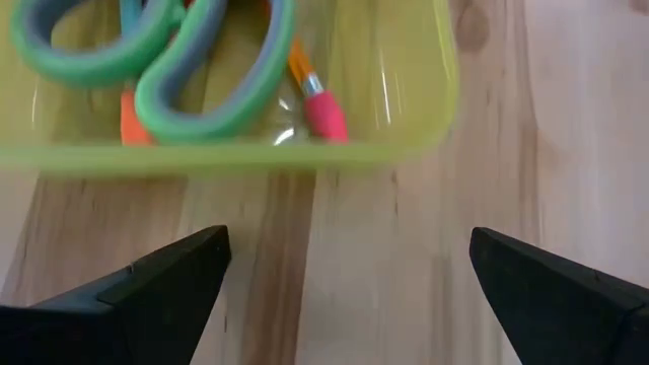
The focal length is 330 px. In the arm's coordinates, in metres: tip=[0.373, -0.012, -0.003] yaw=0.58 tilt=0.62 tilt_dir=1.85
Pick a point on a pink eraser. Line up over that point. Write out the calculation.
Pink eraser: at (316, 101)
Where the gripper would land: (347, 244)
Gap right in the picture ≈ -0.015 m
Gap up in the picture ≈ 0.049 m
Picture right, in the arm's axes = (cos(yaw), sin(yaw)) = (cos(0.58), sin(0.58)) = (0.836, 0.548)
Picture up, in the arm's axes = (-sin(yaw), cos(yaw)) = (-0.548, 0.836)
Move = gap right × picture right + gap up × picture up = -0.015 × (0.836, 0.548) + 0.049 × (-0.548, 0.836) = (-0.039, 0.033) m
Goal = tip + move = (0.373, -0.012) + (-0.039, 0.033) = (0.334, 0.021) m
Length of the move = √((-0.039)² + 0.033²) = 0.051 m
Lined up before the move (within 0.02 m)? 0.051 ≥ 0.02, so no
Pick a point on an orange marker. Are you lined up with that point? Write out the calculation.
Orange marker: at (133, 121)
Where the gripper would land: (347, 244)
Gap right in the picture ≈ -0.072 m
Gap up in the picture ≈ 0.035 m
Picture right, in the arm's axes = (cos(yaw), sin(yaw)) = (cos(0.58), sin(0.58)) = (0.836, 0.548)
Picture up, in the arm's axes = (-sin(yaw), cos(yaw)) = (-0.548, 0.836)
Move = gap right × picture right + gap up × picture up = -0.072 × (0.836, 0.548) + 0.035 × (-0.548, 0.836) = (-0.079, -0.010) m
Goal = tip + move = (0.373, -0.012) + (-0.079, -0.010) = (0.294, -0.022) m
Length of the move = √((-0.079)² + (-0.010)²) = 0.080 m
Lined up (within 0.02 m)? 0.080 ≥ 0.02, so no
